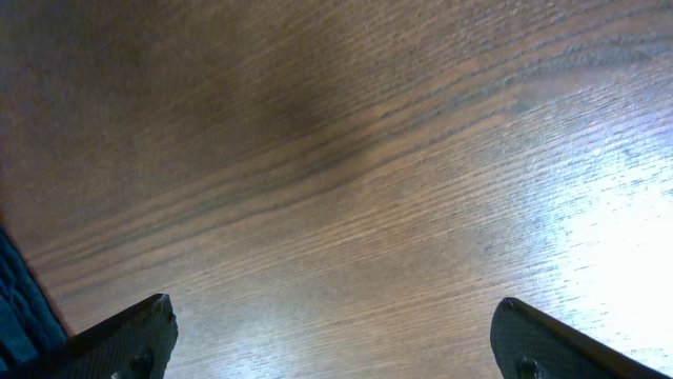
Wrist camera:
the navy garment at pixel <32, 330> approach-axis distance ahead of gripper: 107 millimetres
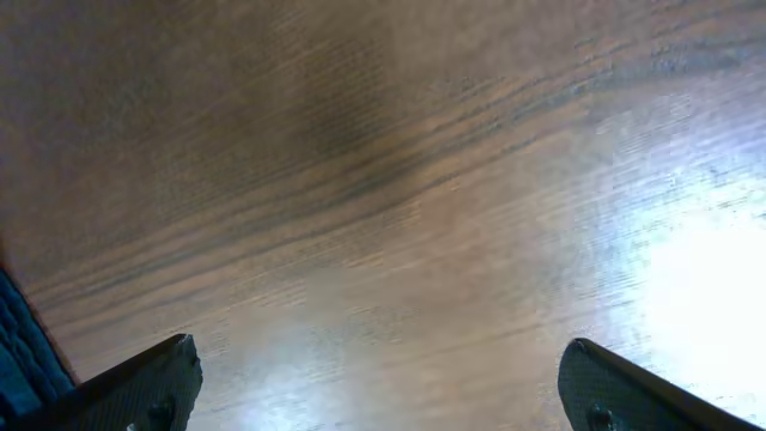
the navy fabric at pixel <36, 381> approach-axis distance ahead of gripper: 106 millimetres
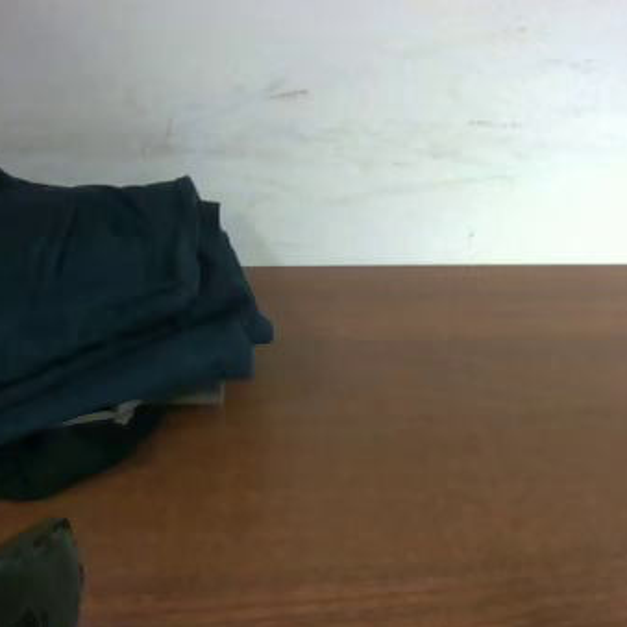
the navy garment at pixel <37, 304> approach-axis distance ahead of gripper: 290 millimetres
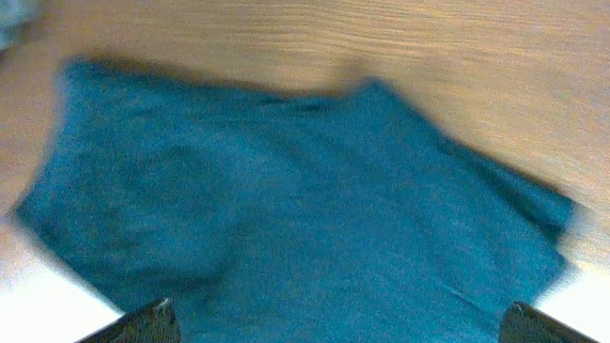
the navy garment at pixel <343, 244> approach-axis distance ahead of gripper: 212 millimetres
